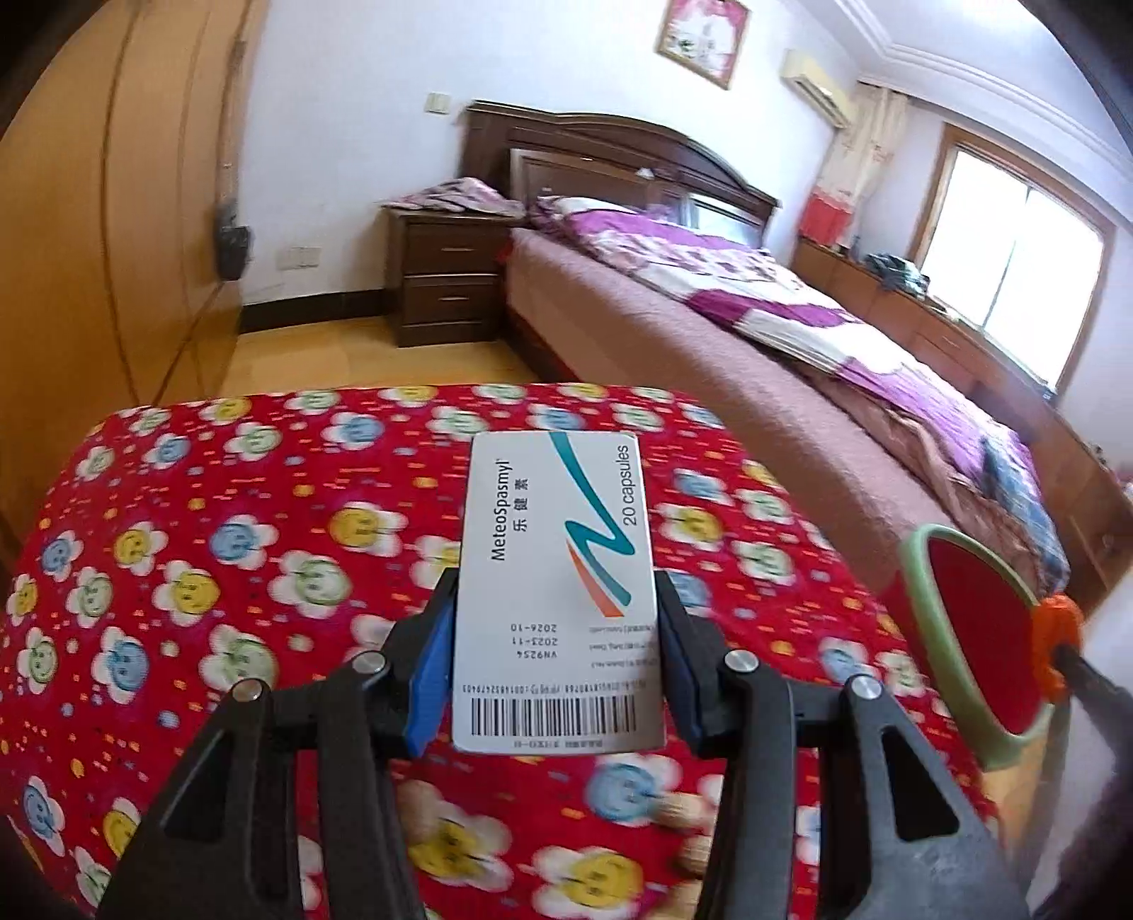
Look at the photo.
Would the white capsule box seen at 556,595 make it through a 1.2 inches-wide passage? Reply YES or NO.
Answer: NO
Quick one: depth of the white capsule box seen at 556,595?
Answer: 0.101 meters
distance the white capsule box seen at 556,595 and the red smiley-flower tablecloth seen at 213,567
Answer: 0.189 meters
